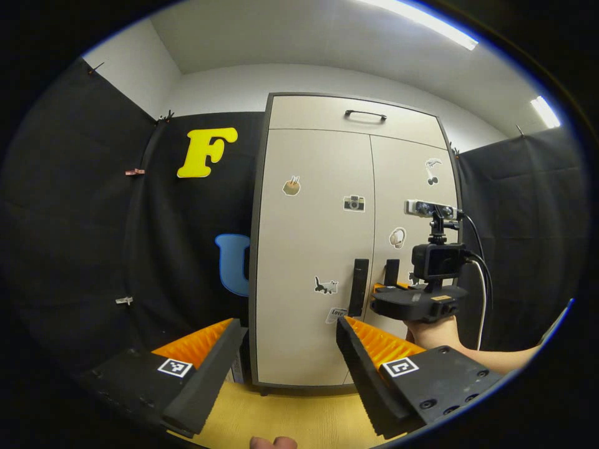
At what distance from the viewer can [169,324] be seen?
2.524 feet

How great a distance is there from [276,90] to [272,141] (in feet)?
3.310

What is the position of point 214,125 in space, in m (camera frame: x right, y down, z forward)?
(-0.465, -0.637, 0.922)

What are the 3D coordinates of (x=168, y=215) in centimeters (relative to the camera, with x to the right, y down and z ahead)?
(-63.2, -5.3, 82.0)

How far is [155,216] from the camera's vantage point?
0.791 metres

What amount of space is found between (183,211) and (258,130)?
61.3cm

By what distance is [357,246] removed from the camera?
0.445m

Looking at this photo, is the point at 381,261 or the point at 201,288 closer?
the point at 381,261

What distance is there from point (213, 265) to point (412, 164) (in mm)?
911

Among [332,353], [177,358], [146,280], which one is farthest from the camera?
[146,280]

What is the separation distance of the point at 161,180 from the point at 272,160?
740 millimetres

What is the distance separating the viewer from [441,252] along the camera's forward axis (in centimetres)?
22.6

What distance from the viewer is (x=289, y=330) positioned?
43.6 centimetres

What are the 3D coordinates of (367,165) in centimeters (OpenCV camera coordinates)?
(17.0, -16.6, 45.7)

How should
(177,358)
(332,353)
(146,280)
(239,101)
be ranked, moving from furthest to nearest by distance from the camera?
(239,101)
(146,280)
(332,353)
(177,358)

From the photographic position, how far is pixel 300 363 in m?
0.431

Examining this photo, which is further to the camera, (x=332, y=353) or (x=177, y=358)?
(x=332, y=353)

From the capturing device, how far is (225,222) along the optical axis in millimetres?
876

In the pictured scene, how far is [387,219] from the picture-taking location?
44.8 cm

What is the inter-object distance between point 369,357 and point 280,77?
168.6 cm

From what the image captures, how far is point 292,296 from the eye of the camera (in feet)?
1.446

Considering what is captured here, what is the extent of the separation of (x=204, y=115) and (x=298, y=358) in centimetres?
137.7

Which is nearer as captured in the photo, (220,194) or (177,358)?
(177,358)
